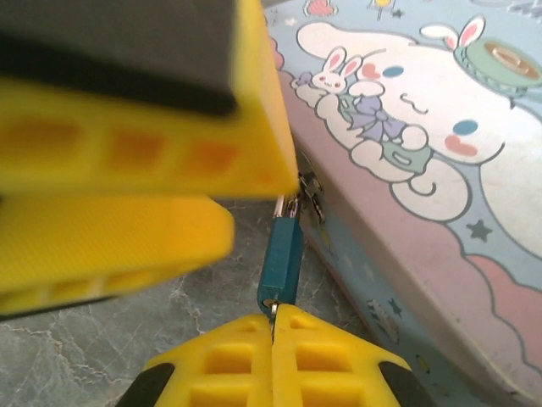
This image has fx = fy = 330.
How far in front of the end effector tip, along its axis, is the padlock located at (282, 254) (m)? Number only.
0.017
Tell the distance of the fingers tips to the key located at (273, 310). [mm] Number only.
6
